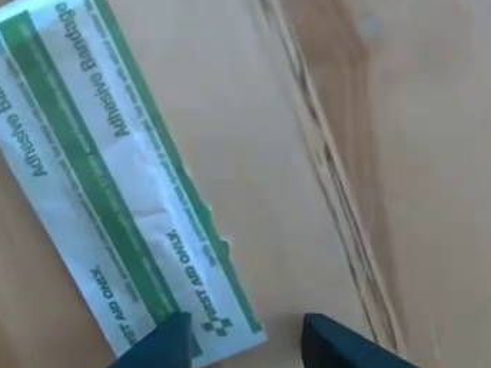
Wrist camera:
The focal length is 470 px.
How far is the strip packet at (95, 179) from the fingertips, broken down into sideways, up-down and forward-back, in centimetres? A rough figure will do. Left 3 centimeters, up 3 centimeters, forward 1 centimeter.
